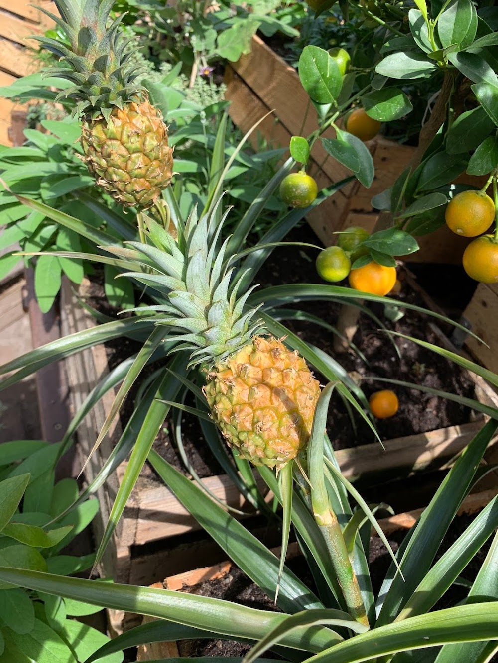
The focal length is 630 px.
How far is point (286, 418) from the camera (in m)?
0.42
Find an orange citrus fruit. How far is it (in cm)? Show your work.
Position in the image: (373, 278)
Opposite edges: (349, 278), (395, 279)
Size in the image = √((395 - 349)² + (279 - 278)²) = 46 px
Real size ≈ 4.0 cm
Distance from the camera = focal length × real size / size in the image = 630 × 4.0 / 46 = 54.8 cm
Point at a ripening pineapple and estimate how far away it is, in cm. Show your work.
Position in the image: (231, 345)
Opposite edges: (151, 220), (293, 457)
Size in the image = √((293 - 151)² + (457 - 220)²) = 276 px
Real size ≈ 19.7 cm
Distance from the camera = focal length × real size / size in the image = 630 × 19.7 / 276 = 45.0 cm
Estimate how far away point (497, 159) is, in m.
0.46
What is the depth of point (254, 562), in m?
0.48
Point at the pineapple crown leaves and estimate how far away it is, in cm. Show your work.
Position in the image: (196, 288)
Opposite edges: (147, 217), (229, 354)
Size in the image = √((229 - 147)² + (354 - 217)²) = 160 px
Real size ≈ 12.0 cm
Distance from the camera = focal length × real size / size in the image = 630 × 12.0 / 160 = 47.2 cm
